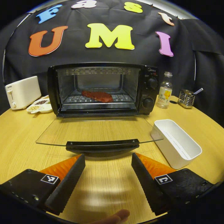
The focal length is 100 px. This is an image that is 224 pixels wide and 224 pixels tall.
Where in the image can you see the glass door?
[96,132]

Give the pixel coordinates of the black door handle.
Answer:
(102, 145)

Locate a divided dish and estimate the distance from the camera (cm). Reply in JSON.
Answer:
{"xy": [40, 106], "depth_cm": 37.4}

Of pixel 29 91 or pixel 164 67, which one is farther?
pixel 164 67

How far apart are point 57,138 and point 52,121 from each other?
0.361ft

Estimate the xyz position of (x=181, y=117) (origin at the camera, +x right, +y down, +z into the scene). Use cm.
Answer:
(30.6, 2.5, 36.2)

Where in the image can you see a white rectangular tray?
(177, 143)

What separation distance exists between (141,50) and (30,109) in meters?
0.802

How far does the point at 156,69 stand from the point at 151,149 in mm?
253

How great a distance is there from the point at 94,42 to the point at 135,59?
31.7 cm

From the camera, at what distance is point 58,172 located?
0.079 m

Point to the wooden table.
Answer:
[8,139]

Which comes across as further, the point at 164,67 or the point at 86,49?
the point at 164,67

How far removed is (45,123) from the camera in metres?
0.289

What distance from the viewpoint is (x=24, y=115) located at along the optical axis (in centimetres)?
32.3

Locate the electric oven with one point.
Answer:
(101, 91)

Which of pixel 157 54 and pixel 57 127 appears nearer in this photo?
pixel 57 127

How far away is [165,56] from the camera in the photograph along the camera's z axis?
608 mm

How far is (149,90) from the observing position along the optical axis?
0.939 ft

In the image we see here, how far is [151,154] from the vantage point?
190mm

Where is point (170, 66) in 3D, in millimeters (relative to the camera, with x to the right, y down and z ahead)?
(491, -440, 646)

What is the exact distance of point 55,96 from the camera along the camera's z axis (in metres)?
0.252

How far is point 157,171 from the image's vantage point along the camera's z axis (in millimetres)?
81
